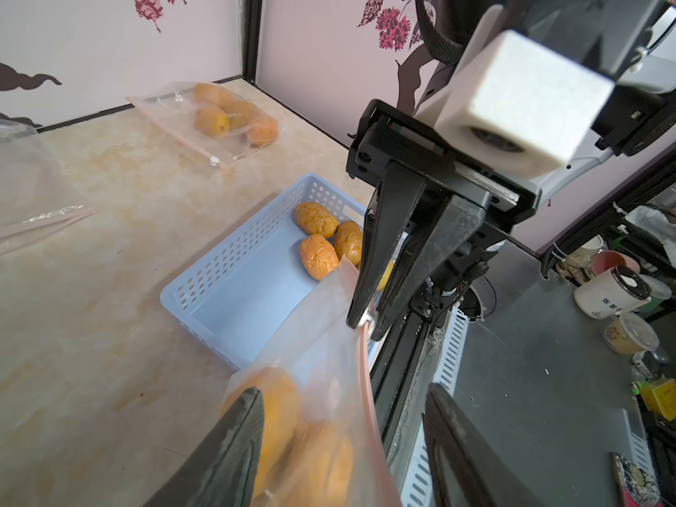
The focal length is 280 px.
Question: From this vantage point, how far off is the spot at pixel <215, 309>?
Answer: ~42cm

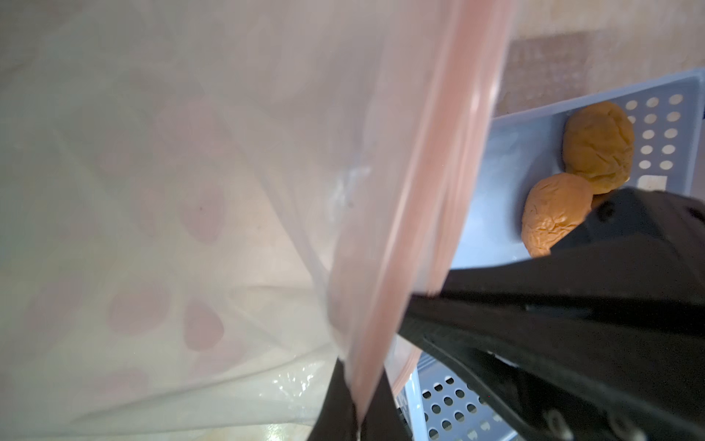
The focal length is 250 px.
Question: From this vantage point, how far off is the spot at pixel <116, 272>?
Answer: ~16cm

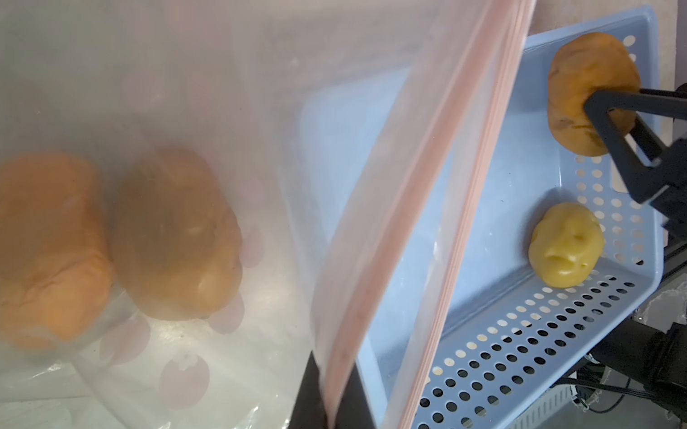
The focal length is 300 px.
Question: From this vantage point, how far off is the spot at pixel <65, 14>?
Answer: ~15cm

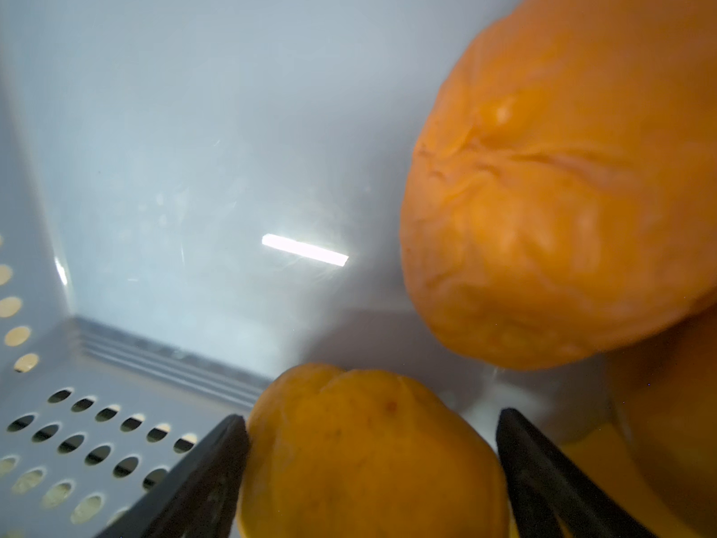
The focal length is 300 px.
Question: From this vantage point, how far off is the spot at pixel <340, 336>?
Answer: ~12cm

